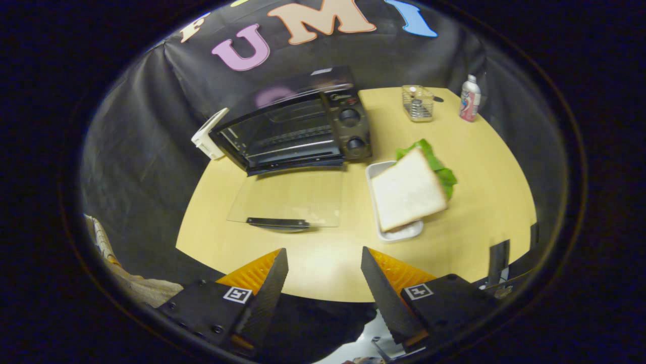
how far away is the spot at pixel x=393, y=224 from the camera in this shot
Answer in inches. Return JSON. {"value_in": 9.0}
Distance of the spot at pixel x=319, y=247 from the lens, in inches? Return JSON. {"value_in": 11.3}
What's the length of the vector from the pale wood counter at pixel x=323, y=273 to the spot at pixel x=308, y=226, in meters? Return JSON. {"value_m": 0.103}
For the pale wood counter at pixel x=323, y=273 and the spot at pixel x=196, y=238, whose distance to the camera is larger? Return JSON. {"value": "spot at pixel x=196, y=238"}
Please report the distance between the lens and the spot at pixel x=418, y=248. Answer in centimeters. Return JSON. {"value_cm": 23.6}
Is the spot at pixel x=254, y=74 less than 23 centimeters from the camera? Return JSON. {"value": false}
